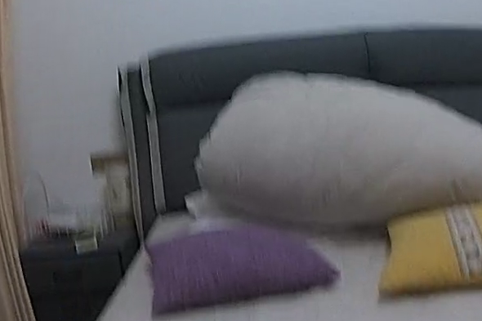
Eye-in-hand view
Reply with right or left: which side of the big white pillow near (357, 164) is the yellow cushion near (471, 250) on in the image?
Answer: right
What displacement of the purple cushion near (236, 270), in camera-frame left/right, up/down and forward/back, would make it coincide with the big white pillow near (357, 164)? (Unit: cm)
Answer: right 31.6, up 25.2 and forward 31.2
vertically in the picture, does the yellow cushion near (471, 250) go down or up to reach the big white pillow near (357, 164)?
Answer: up
